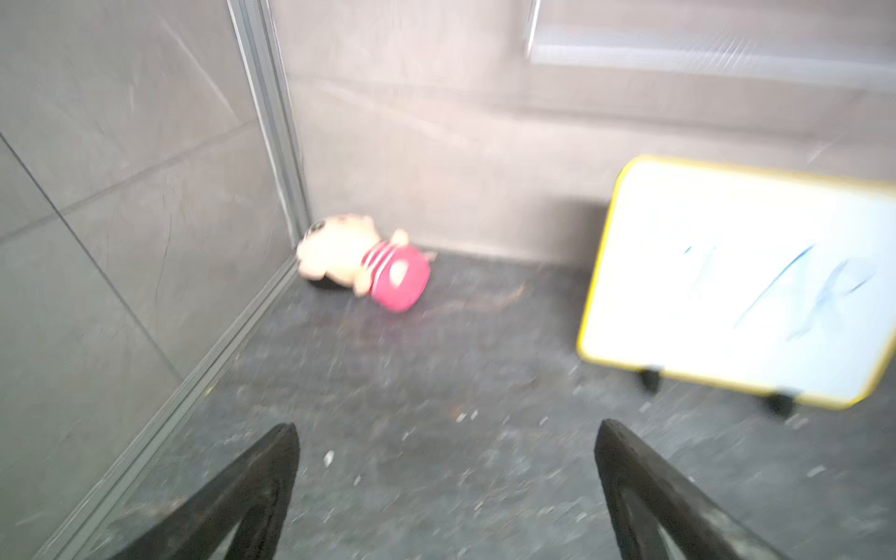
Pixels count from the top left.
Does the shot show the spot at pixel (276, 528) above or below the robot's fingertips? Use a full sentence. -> In the shot, the spot at pixel (276, 528) is below the robot's fingertips.
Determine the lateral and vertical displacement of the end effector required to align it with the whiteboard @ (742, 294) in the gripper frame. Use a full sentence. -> The sideways and vertical offset from the gripper's axis to the whiteboard @ (742, 294) is 30.5 centimeters right and 8.1 centimeters down.
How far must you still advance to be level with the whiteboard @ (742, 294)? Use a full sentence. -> Moving straight along its axis, the tool tip reaches the level of the whiteboard @ (742, 294) after 21.3 centimeters.
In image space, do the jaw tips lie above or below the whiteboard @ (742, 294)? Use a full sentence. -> In the image, the jaw tips are below the whiteboard @ (742, 294).
